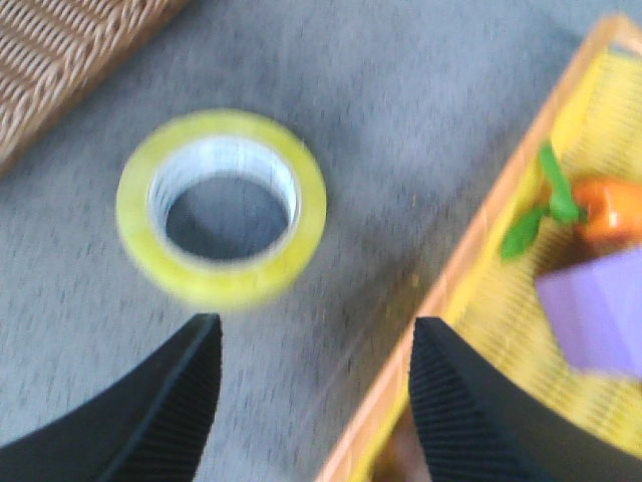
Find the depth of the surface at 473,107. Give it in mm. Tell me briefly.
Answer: The distance between the lens and the surface at 473,107 is 359mm.
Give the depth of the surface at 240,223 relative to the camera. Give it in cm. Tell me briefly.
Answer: The estimated depth of the surface at 240,223 from the camera is 31.4cm.
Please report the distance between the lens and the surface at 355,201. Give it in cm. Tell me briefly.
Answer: The distance from the camera to the surface at 355,201 is 32.8cm.
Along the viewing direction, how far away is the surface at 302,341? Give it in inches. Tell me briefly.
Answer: The surface at 302,341 has a depth from the camera of 11.6in.
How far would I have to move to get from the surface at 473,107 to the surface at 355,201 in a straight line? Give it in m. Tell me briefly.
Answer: Straight-line distance, the surface at 473,107 to the surface at 355,201: 0.116m.
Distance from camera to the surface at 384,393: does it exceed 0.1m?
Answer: Yes.
